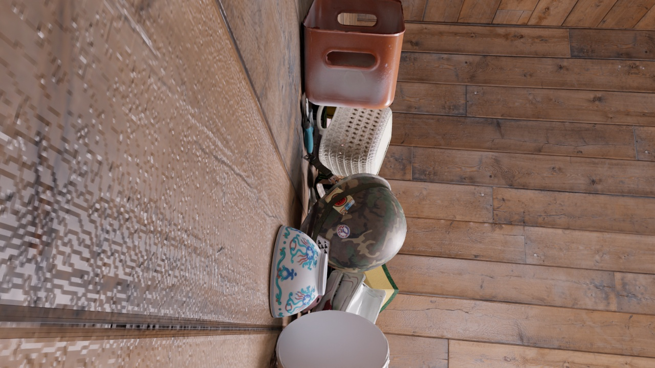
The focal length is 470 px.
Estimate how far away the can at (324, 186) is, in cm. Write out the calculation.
Endpoints: (316, 198), (338, 177)
True size ≈ 7.3 cm
Size in the image = √((338 - 316)² + (198 - 177)²) = 30 px
Depth = focal length × true size / size in the image = 470 × 7.3 / 30 = 114.4 cm
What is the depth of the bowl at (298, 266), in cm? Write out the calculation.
Endpoints: (289, 226), (281, 317)
True size ≈ 14.5 cm
Size in the image = √((289 - 281)² + (317 - 226)²) = 91 px
Depth = focal length × true size / size in the image = 470 × 14.5 / 91 = 74.9 cm
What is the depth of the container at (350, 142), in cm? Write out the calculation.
Endpoints: (320, 141), (390, 141)
True size ≈ 16.0 cm
Size in the image = 390 - 320 = 70 px
Depth = focal length × true size / size in the image = 470 × 16.0 / 70 = 107.4 cm
